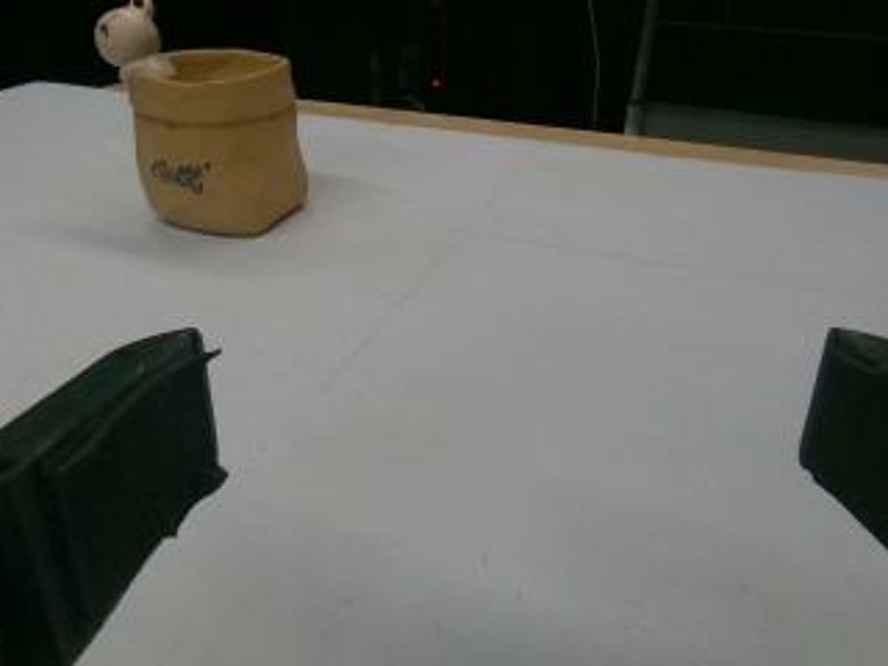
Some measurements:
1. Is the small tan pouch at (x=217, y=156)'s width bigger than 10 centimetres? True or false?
false
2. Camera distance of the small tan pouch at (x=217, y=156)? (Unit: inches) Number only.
11.2
